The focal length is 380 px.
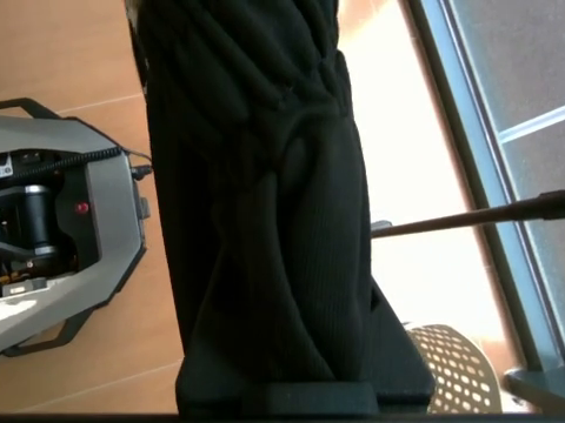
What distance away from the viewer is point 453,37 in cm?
132.8

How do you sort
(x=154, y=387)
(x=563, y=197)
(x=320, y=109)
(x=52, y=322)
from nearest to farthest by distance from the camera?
(x=320, y=109) → (x=563, y=197) → (x=52, y=322) → (x=154, y=387)

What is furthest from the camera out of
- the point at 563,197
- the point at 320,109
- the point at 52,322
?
the point at 52,322

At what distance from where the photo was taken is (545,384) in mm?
1136

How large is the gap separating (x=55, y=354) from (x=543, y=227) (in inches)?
60.15

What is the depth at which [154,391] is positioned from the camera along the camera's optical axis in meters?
1.061

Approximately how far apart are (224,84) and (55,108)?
4.052 feet

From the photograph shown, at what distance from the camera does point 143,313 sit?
3.572ft

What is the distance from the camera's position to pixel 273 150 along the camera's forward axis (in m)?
0.111

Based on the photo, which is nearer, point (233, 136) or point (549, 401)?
point (233, 136)

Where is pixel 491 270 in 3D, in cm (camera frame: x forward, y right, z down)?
(129.3, 68.0, 19.5)

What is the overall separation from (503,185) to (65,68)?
1450 mm

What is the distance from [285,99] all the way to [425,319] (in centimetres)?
124.9

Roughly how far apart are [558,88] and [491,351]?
80.2 centimetres

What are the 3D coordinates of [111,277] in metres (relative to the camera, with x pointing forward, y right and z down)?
(0.881, -0.413, 0.161)

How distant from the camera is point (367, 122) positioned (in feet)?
4.209

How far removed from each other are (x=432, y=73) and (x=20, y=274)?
55.99 inches

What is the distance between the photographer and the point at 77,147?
87.5 centimetres

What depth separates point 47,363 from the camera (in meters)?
1.005

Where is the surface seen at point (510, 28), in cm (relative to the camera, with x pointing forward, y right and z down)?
(114.3, 65.5, -52.9)

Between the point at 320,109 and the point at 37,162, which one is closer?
the point at 320,109

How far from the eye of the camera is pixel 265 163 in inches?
4.43
